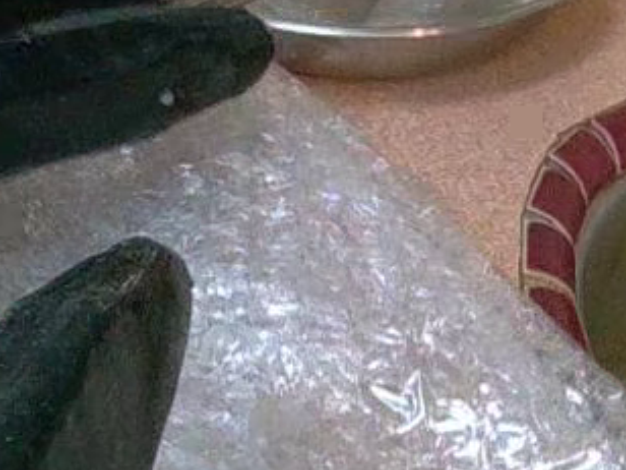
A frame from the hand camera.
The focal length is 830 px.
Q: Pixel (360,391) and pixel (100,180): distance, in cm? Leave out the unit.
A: 8.4
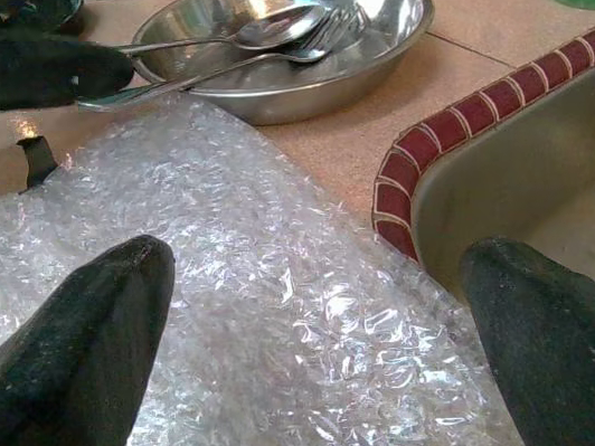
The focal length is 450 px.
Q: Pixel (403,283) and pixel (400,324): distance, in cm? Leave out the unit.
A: 1.4
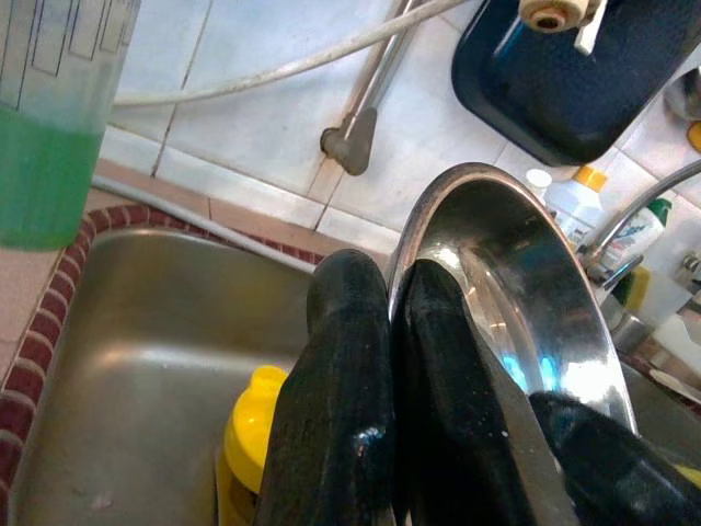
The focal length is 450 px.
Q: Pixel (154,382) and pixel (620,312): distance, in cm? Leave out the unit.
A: 70.9
